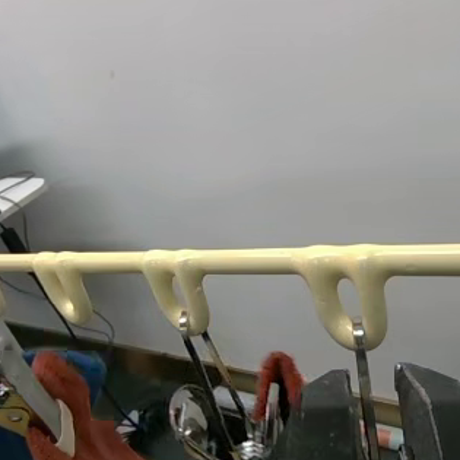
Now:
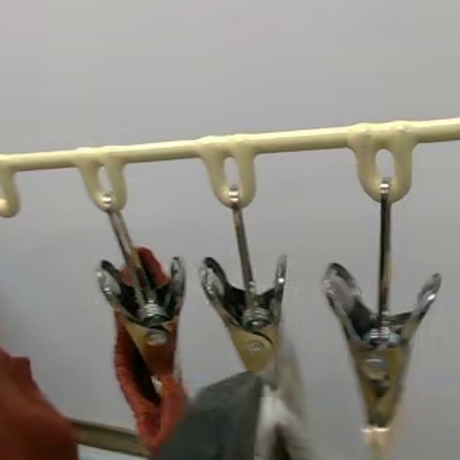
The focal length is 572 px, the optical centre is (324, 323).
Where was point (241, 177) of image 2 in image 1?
moved
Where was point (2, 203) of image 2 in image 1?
moved
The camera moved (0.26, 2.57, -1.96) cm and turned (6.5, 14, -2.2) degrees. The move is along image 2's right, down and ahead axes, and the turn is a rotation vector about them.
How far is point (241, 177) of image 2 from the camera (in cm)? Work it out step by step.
Match in image 1: it moved, so can't triangulate
Depth by eye ≈ 21.9 cm
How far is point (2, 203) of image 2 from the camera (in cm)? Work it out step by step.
Match in image 1: it moved, so can't triangulate
Depth by eye ≈ 23.6 cm
